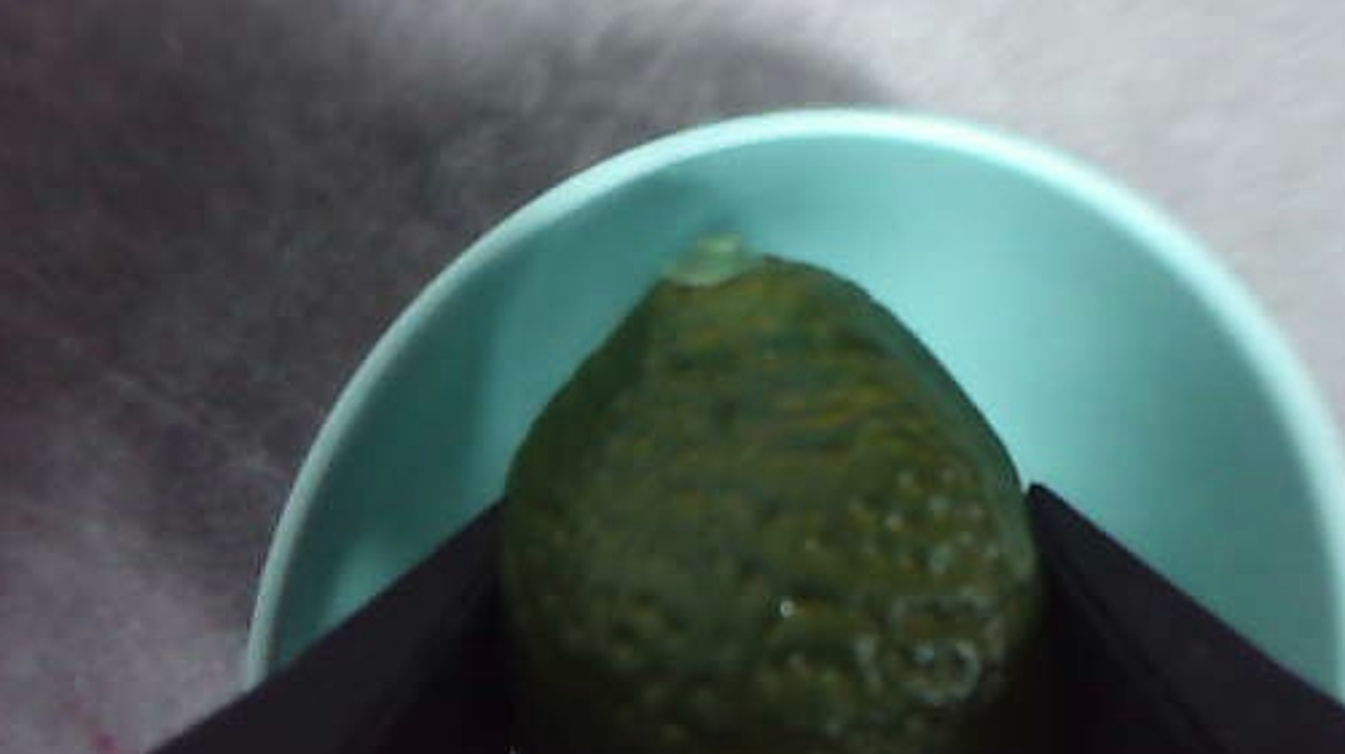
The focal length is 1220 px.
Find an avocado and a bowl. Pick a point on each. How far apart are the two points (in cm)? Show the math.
Avocado: pixel (771, 586), depth ≈ 8.3 cm
Bowl: pixel (1142, 390), depth ≈ 16.0 cm
Offset in the image plane ≈ 4.8 cm
Depth offset = 16.0 - 8.3 = 7.7 cm
Total distance = √(offset in the image plane² + depth offset²) = √(4.8² + 7.7²) = 9.1 cm
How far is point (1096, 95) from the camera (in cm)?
20.4
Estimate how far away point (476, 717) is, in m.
0.100
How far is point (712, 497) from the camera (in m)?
0.087
